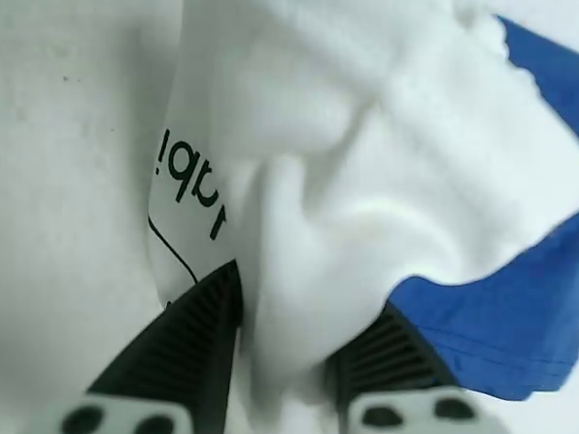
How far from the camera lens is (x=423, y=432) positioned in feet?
0.229

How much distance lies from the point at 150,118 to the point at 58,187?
0.056m

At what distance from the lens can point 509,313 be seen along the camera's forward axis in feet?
0.678

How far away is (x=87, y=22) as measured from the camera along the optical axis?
19.4 centimetres

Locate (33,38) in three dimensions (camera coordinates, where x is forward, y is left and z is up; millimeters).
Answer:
(196, 112, 78)

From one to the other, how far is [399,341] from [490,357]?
0.144m

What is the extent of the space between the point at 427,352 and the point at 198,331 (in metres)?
0.051

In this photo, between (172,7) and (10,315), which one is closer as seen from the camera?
(172,7)

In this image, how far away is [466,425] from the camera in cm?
7.1

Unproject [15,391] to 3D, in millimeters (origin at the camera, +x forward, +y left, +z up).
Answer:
(245, 150, -96)

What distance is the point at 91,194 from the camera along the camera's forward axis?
0.708 feet

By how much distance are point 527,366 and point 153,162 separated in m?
0.209

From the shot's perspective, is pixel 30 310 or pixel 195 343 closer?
pixel 195 343

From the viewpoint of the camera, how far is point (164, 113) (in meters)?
0.204

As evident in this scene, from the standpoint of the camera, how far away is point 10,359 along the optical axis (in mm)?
240

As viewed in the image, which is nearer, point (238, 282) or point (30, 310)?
point (238, 282)

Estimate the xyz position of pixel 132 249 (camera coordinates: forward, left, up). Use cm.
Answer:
(22.3, 7.9, -1.6)

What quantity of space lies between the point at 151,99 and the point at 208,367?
148mm

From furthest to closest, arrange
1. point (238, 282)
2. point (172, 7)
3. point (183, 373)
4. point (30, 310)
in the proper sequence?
point (30, 310) > point (172, 7) > point (238, 282) > point (183, 373)

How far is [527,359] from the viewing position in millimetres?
213

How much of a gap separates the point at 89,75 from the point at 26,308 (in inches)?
4.88

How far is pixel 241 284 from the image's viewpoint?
0.401 feet

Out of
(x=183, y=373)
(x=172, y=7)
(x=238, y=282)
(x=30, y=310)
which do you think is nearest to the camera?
(x=183, y=373)
